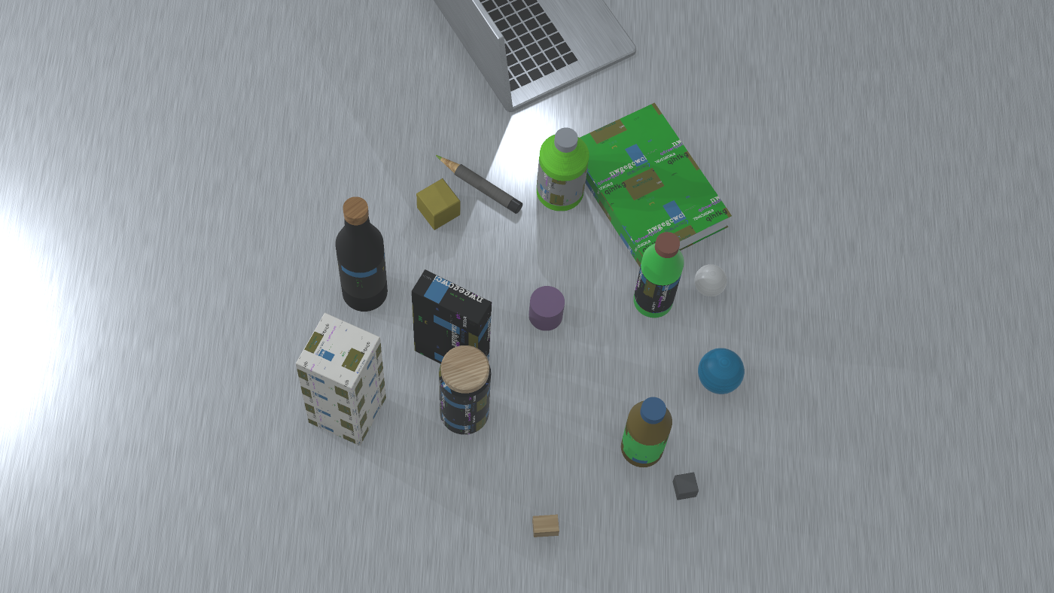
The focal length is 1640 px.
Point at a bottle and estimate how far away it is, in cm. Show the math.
Position in the image: (659, 276)
Opposite edges: (640, 269), (679, 279)
Span in the image = sqrt((679 - 640)**2 + (279 - 269)**2) = 40 px
Actual span ~ 5.1 cm
Depth = focal length * actual span / span in the image = 1640 * 5.1 / 40 = 209.1 cm
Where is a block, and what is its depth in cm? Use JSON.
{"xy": [685, 486], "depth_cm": 204.5}
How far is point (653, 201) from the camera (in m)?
2.208
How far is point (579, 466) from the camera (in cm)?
207.7
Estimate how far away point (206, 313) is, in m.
2.147
